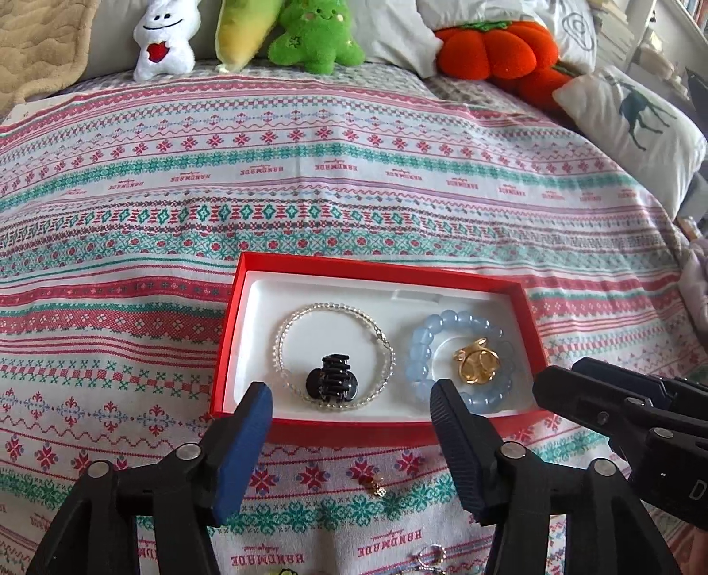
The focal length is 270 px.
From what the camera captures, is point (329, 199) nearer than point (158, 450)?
No

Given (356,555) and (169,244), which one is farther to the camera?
(169,244)

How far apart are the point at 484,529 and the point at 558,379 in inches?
5.20

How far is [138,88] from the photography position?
12.68 inches

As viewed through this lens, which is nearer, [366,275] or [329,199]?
[366,275]

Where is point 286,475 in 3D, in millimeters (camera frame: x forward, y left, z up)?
(174, 42, -110)

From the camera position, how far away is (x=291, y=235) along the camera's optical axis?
0.264 metres

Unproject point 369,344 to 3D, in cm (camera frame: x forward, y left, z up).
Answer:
(18.5, -0.9, -2.8)

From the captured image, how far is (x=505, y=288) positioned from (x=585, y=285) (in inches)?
7.81

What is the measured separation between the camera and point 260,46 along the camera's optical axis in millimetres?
461

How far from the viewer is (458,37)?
0.581 meters

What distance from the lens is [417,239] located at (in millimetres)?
293

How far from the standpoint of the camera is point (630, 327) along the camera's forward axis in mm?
293

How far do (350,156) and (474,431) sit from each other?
1.070 ft

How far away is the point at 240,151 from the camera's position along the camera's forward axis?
0.321m

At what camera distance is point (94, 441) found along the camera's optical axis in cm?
14.1

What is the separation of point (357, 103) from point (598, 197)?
396 millimetres

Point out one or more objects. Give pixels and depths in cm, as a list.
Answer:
- polished gold-coloured metal ornament (476,364): 18.3 cm
